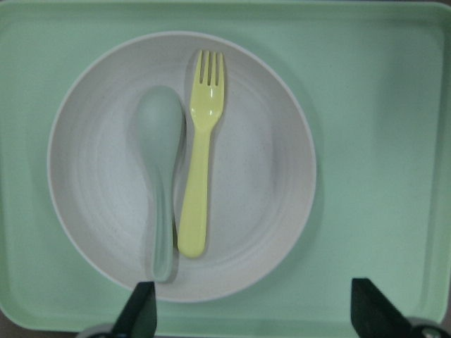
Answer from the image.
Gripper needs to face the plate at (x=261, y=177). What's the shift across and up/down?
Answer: 0.015 m right; 0.041 m up.
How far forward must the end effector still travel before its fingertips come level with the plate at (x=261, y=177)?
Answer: 0.111 m.
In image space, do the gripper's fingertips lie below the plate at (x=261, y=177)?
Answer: Yes.
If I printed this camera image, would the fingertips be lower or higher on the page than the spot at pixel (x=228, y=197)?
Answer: Lower.
